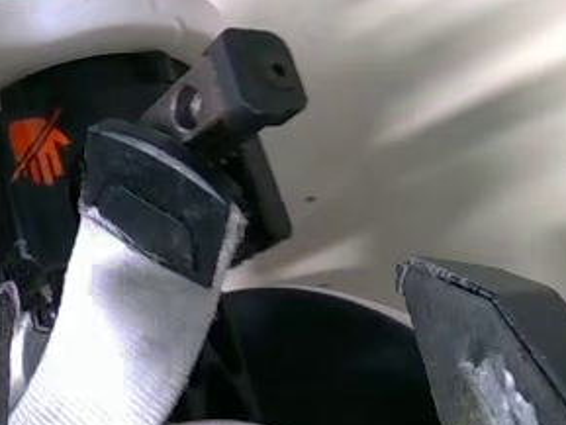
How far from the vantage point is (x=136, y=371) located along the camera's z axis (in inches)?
4.28

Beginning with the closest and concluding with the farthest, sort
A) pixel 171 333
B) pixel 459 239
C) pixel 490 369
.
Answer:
pixel 490 369 < pixel 171 333 < pixel 459 239

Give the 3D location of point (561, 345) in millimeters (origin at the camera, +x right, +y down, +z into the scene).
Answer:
(25, 12, 76)

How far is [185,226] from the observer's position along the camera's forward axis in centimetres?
10.8

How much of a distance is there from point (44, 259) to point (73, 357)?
0.023m

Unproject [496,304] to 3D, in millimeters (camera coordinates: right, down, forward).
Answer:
(21, 9, 82)

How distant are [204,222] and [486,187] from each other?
3.19 inches

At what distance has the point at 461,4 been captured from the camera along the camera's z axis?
0.193m

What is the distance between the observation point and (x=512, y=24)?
0.183 metres

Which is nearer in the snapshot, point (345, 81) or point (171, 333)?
point (171, 333)

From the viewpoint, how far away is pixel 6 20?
4.92 inches

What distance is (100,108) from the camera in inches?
5.20

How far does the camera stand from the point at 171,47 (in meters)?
0.138

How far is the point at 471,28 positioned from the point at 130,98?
91 millimetres

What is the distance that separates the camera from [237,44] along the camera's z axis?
0.347 feet

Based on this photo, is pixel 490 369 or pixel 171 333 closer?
pixel 490 369

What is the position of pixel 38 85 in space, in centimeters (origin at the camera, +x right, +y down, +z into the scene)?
(-4.3, -2.3, 13.1)

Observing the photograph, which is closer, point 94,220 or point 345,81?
point 94,220

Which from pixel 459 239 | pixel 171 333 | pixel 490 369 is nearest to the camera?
pixel 490 369

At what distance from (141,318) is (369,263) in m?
0.075

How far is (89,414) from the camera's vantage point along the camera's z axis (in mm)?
107

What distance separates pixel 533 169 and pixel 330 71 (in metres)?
0.063

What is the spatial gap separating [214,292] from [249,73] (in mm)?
32
